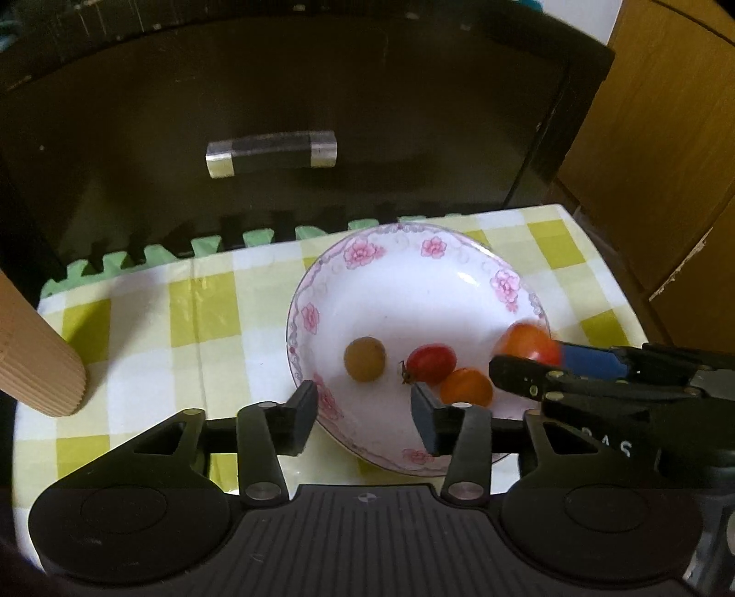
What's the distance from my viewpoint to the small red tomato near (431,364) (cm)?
20.9 cm.
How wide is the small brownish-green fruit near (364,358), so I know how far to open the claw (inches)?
1.1 in.
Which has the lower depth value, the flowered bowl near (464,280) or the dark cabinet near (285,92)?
The dark cabinet.
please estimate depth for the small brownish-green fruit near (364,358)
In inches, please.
8.7 in.
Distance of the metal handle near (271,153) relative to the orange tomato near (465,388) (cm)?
19.6 cm.
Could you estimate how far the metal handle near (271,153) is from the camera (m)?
0.206 m.
